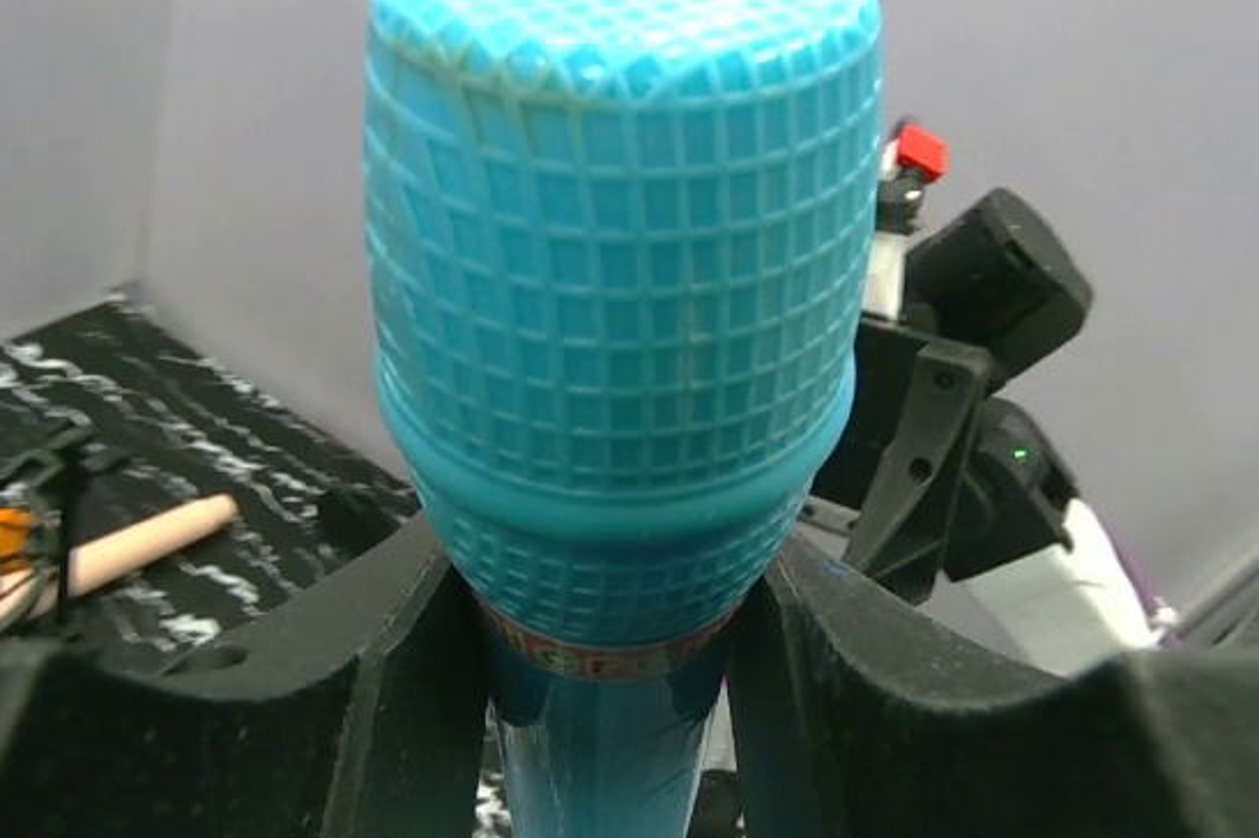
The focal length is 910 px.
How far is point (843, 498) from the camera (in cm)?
37.9
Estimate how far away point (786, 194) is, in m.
0.06
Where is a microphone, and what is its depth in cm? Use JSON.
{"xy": [624, 127], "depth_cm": 5.6}
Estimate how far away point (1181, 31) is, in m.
0.56
